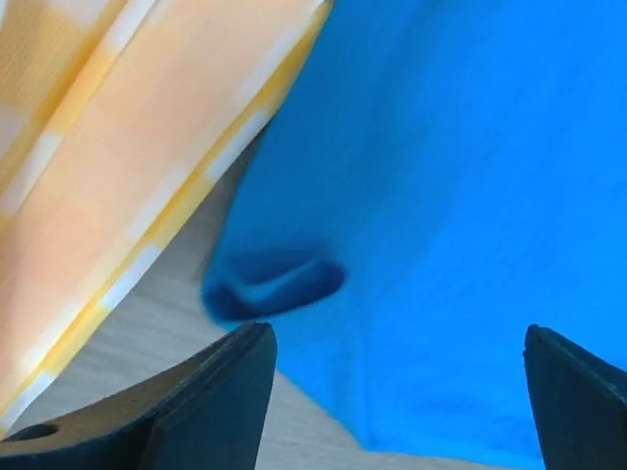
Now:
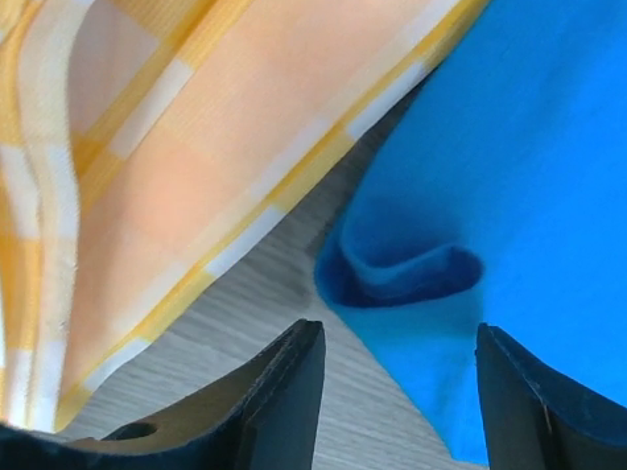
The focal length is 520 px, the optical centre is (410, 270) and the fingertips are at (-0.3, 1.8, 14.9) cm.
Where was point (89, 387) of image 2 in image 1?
[3, 425]
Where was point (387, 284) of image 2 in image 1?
[267, 298]
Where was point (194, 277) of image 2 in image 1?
[91, 312]
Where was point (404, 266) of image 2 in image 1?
[280, 280]
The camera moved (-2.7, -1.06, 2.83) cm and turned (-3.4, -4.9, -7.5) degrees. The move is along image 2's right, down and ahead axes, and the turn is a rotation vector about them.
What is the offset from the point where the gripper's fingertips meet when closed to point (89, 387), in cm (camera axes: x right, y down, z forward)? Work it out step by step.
Match in image 1: (3, 425)
Lens distortion: small
Without the rotation = (3, 425) rotated by (3.4, 4.9, 7.5) degrees = (61, 336)
Shift in y = 336 - 387 = -51 px
Pixels from centre = 336 - 270 = 66 px
Depth = (focal length * move down - pixels from centre * move ahead) / shift = (520 * (-1.06) - 66 * 2.83) / (-51) = (-551.2 - 186.78) / (-51) = -737.98 / (-51) = 14.5 cm
Right of the camera ~ -9.1 cm
Down from the camera ~ 3.3 cm
From the fingertips = (right, down, depth) - fingertips = (-9.1, 3.3, 14.5) - (-0.3, 1.8, 14.9) = (-8.8, 1.5, -0.4) cm
Between the fingers? no
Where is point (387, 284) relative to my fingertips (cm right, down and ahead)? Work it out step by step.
Match in image 1: (267, 298)
Lens distortion: small
Without the rotation = (267, 298) rotated by (3.4, 4.9, 7.5) degrees = (313, 251)
Shift in x = 313 - 387 = -74 px
Pixels from centre = 313 - 410 = -97 px
Depth = (focal length * move right - pixels from centre * move ahead) / shift = (520 * (-2.7) - (-97) * 2.83) / (-74) = (-1404 - (-274.51)) / (-74) = -1129.49 / (-74) = 15.3 cm
Right of the camera = (x - centre x) * depth / focal length = (387 - 410) * 15.3 / 520 = -0.7 cm
Down from the camera = (y - centre y) * depth / focal length = (284 - 270) * 15.3 / 520 = 0.4 cm
From the fingertips = (right, down, depth) - fingertips = (-0.7, 0.4, 15.3) - (-0.3, 1.8, 14.9) = (-0.4, -1.4, 0.4) cm
Between the fingers? maybe
